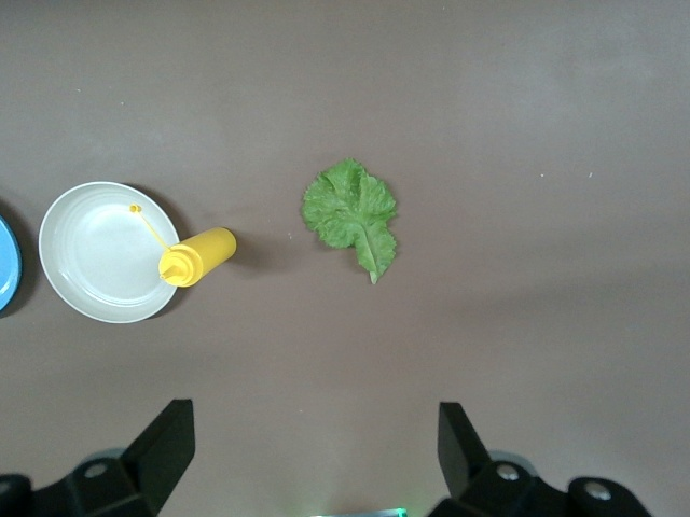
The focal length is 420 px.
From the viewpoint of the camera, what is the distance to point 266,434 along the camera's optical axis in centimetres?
65.3

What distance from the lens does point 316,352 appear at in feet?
2.04

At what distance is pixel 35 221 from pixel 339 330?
18.18 inches

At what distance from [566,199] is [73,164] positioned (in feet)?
2.23

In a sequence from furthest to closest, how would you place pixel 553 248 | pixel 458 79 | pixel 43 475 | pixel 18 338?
pixel 43 475 > pixel 18 338 > pixel 553 248 > pixel 458 79

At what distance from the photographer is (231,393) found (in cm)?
63.9

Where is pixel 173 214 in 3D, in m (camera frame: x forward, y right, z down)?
(0.583, -0.245, -0.064)

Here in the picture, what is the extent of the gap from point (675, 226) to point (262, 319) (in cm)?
59.4

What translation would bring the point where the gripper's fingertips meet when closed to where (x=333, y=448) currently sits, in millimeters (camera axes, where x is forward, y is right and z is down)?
(491, -11, 237)

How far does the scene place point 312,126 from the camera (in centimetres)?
55.4

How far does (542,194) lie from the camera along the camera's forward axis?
0.57m

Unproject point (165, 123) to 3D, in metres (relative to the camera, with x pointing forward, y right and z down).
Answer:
(0.557, -0.245, -0.184)

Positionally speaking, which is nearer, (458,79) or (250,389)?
(458,79)

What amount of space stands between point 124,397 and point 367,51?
0.62m

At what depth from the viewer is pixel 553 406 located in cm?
63.1

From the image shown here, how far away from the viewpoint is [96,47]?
1.766ft

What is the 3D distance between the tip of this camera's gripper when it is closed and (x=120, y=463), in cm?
7.2

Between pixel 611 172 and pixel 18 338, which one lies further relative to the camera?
pixel 18 338

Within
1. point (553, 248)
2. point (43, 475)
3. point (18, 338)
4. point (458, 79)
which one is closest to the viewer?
point (458, 79)

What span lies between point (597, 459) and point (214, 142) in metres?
0.75

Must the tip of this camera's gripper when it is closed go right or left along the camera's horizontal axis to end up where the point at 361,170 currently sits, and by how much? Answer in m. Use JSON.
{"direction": "right", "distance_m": 0.029}

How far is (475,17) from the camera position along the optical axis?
0.52 metres

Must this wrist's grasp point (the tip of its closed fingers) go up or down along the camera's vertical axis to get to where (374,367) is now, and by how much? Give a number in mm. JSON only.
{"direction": "down", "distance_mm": 101}

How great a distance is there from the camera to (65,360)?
0.63m

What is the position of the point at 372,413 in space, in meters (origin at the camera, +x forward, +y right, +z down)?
(0.640, 0.038, 0.235)

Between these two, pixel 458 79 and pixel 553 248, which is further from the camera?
pixel 553 248

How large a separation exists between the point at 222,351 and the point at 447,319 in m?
0.34
